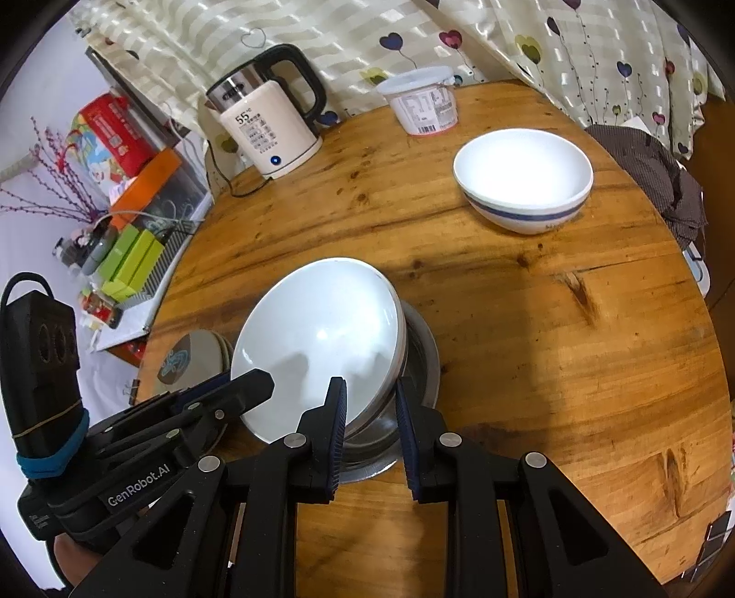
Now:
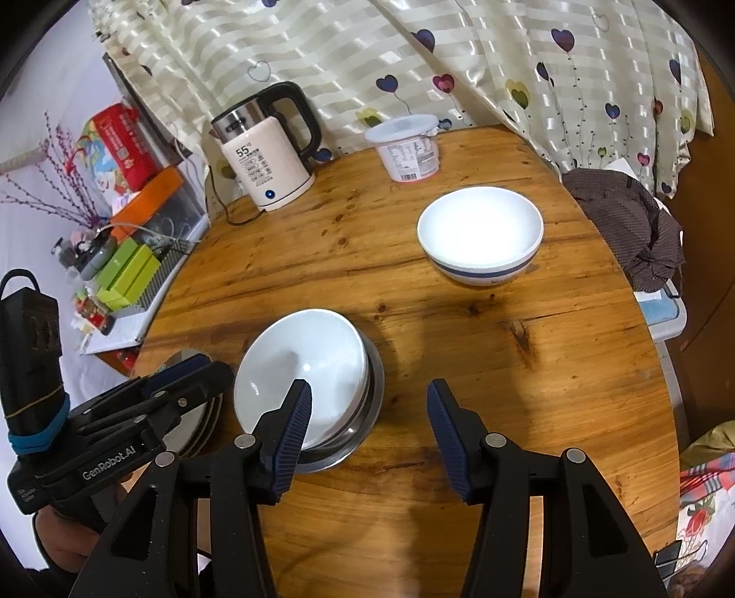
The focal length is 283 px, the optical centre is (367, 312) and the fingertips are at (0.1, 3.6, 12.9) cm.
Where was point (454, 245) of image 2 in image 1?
[497, 186]
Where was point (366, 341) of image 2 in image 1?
[403, 301]
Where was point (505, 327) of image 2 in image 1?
[559, 279]
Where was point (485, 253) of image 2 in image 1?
[533, 195]
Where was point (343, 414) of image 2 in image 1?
[378, 392]
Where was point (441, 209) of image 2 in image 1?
[475, 152]
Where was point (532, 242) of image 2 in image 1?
[583, 184]
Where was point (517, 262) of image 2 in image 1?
[569, 205]
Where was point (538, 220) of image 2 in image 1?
[585, 162]
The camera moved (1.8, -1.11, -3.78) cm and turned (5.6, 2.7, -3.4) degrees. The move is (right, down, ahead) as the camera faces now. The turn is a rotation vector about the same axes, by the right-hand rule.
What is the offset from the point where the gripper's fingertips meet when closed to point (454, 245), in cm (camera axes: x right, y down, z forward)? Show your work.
In image 1: (497, 186)
Lens distortion: too large to triangulate
Depth ≈ 25.3 cm
Right of the camera ≈ 8.2 cm
Down from the camera ≈ -6.3 cm
Offset = (right, down, depth) - fingertips = (8.2, -6.3, 25.3) - (0.1, 3.6, 12.9) = (8.1, -9.9, 12.4) cm
Between the fingers? no
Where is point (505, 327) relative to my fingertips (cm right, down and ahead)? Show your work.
In image 1: (559, 279)
Lens distortion: too large to triangulate
Depth ≈ 22.1 cm
Right of the camera ≈ 11.8 cm
Down from the camera ≈ 1.3 cm
Offset = (right, down, depth) - fingertips = (11.8, 1.3, 22.1) - (0.1, 3.6, 12.9) = (11.7, -2.3, 9.2) cm
Between the fingers? no
